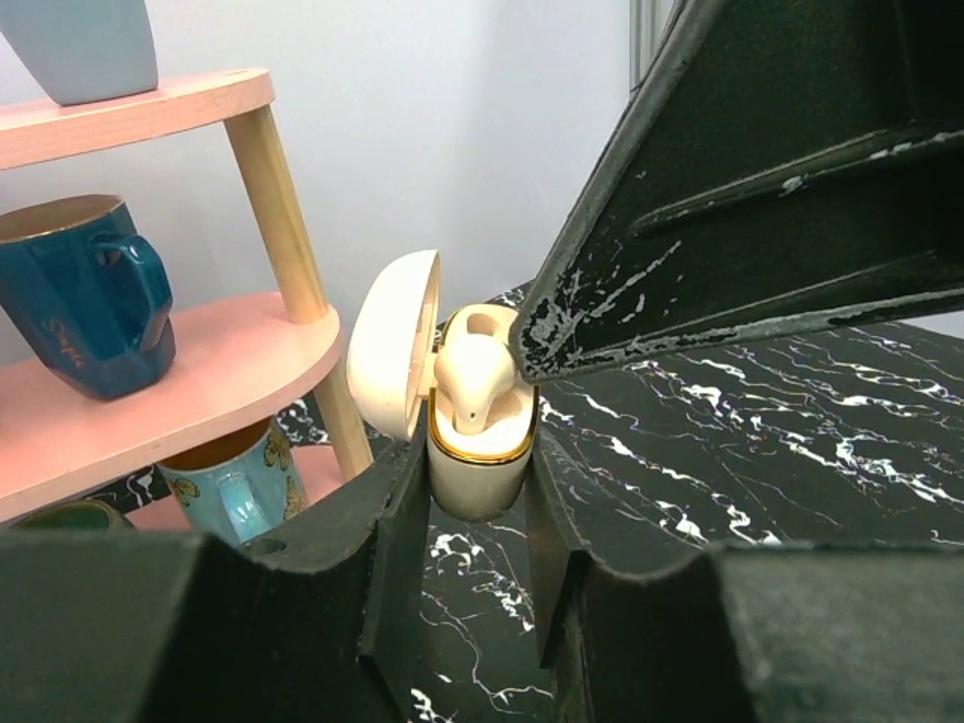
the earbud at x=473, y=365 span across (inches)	0.6
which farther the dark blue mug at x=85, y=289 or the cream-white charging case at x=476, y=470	dark blue mug
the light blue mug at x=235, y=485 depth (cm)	38.3
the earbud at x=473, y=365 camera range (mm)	116
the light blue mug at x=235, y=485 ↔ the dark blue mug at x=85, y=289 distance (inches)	5.8
